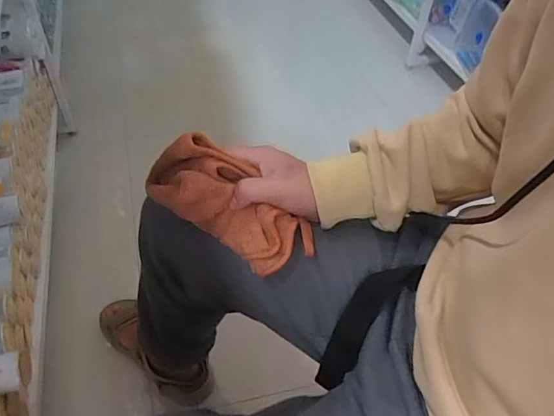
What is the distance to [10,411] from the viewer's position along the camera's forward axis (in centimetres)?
62.1

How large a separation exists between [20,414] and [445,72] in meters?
1.583

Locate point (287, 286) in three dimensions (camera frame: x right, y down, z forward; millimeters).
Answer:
(10, 81, 479)

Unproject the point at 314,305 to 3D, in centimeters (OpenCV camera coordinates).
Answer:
(3.8, 10.0, 48.4)

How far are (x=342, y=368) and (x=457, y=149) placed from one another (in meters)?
0.262

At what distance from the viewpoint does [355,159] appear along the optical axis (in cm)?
45.0

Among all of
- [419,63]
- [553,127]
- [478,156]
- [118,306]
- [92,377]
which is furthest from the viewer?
[419,63]

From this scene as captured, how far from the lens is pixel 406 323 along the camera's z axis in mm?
438

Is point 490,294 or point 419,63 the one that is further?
point 419,63

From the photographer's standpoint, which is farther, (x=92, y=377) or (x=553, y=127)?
(x=92, y=377)

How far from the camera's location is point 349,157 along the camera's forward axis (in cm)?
45.2

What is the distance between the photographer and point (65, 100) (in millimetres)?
1162

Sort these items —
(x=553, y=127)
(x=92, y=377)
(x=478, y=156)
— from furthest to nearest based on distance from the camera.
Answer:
(x=92, y=377) > (x=478, y=156) > (x=553, y=127)

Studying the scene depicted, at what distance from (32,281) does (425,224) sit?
2.174 ft

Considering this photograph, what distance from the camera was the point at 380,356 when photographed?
434mm

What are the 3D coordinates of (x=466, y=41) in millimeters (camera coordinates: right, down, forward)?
(537, -472, 1373)

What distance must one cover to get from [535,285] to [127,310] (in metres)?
0.747

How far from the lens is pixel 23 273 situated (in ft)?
2.495

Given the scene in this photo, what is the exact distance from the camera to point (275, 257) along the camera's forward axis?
427mm

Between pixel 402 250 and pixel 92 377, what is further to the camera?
pixel 92 377

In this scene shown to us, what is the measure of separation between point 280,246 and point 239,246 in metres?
0.037

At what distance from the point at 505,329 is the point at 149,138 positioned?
126.2cm

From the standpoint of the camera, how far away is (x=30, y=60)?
0.998m
